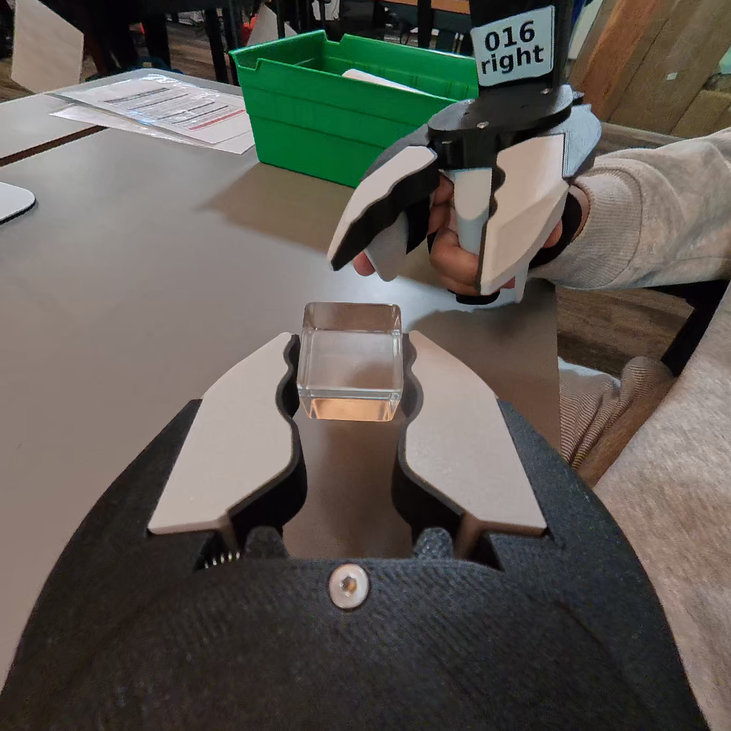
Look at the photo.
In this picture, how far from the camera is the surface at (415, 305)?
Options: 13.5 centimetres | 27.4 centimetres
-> 27.4 centimetres
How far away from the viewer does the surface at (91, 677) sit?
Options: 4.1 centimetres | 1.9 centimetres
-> 4.1 centimetres
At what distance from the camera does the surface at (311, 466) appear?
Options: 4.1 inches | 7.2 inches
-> 7.2 inches
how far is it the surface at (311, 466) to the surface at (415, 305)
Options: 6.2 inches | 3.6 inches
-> 6.2 inches
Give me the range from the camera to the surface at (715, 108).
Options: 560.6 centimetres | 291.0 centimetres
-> 291.0 centimetres
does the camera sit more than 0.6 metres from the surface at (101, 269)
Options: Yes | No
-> No
